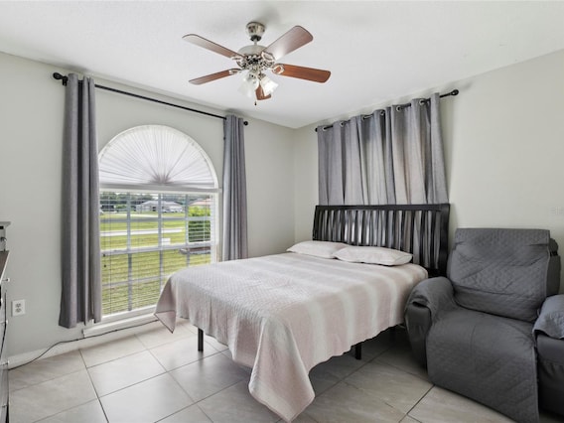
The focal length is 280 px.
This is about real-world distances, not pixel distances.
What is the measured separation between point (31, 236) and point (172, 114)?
181cm

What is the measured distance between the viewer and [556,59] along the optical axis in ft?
7.87

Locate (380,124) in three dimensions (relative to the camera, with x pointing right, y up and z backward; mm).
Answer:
(1153, 1022, -3383)

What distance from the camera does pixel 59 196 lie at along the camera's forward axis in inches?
96.1

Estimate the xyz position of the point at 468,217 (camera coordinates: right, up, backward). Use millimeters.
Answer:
(1807, -63, -2846)

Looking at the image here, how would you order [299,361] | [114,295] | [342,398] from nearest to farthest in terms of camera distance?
1. [299,361]
2. [342,398]
3. [114,295]

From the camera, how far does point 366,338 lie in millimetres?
2076

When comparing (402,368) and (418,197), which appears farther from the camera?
(418,197)

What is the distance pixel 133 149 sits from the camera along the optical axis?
2.94m

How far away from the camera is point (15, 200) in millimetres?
2237

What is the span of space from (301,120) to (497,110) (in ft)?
7.45

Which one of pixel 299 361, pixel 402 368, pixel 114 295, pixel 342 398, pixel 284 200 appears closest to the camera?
pixel 299 361

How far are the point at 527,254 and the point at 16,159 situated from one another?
13.6 feet

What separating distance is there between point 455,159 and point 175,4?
9.20ft

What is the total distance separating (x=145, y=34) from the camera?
2021mm

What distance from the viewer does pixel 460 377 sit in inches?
75.2

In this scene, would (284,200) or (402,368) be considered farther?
(284,200)

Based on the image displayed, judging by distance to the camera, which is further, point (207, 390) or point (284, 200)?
point (284, 200)

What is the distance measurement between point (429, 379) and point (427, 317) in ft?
1.47

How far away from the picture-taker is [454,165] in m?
2.94

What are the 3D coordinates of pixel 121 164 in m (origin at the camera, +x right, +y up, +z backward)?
(-1.67, 0.49, -2.85)

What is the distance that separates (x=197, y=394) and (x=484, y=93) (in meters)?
3.54

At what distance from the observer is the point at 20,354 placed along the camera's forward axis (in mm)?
2246
